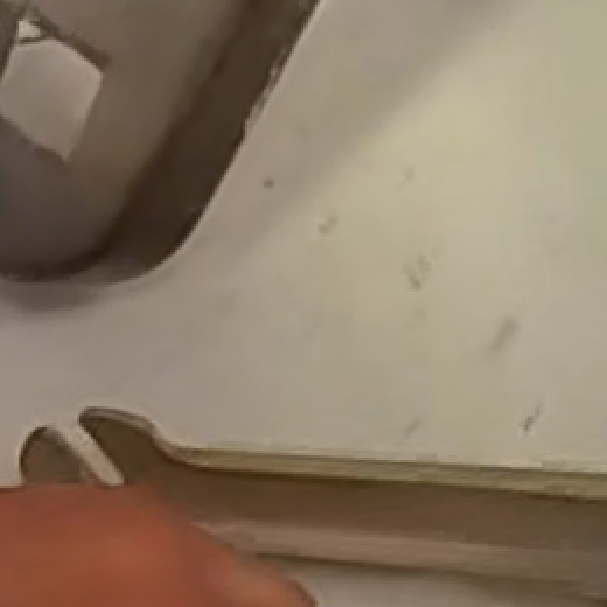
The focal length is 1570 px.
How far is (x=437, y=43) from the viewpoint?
49.8 centimetres

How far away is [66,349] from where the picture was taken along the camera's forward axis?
473mm

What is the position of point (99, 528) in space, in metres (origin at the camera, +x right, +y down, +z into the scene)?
(-0.042, 0.046, 0.335)

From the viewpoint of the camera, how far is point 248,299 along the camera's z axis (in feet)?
1.552

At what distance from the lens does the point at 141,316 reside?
47.6cm

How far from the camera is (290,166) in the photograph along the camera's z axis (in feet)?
1.583

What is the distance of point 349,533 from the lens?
421mm

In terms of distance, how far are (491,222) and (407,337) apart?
1.72 inches

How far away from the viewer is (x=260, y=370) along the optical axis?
1.534 ft

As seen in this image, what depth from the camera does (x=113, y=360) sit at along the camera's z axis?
0.472m

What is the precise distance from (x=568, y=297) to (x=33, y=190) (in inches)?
6.15

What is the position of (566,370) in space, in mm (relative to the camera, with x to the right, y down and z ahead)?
(76, 19, 453)

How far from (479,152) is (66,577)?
21.1 centimetres

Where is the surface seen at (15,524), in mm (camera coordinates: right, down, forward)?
(-58, 45, 333)

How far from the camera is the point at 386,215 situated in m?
0.474

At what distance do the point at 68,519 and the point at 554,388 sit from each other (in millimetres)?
168
